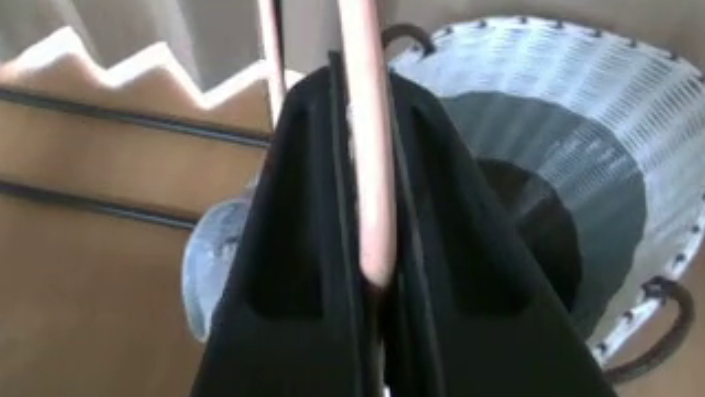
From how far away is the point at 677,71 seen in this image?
0.780 meters

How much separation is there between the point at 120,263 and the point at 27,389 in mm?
215

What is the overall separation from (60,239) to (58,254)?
24 millimetres

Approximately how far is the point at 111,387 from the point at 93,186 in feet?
1.008

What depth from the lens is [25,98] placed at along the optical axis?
115.0cm

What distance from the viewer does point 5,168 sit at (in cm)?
112.0

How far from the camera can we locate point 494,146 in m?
1.028

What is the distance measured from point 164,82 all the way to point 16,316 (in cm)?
43.1

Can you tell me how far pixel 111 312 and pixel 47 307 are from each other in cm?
9.6

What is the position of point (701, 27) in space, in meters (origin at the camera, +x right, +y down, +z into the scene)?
(0.429, -0.211, 0.889)

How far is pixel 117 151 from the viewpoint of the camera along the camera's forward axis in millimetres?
1143

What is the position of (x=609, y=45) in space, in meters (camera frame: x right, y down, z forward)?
(0.281, -0.169, 0.791)

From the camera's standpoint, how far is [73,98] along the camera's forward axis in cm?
116.4

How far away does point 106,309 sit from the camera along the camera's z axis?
106.7 cm

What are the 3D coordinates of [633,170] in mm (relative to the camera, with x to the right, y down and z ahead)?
(340, -35, 893)

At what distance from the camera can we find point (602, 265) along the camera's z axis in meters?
0.949

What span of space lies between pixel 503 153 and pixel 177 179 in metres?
0.505

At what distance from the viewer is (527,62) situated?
83.3 centimetres

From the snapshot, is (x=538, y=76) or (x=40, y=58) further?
(x=40, y=58)
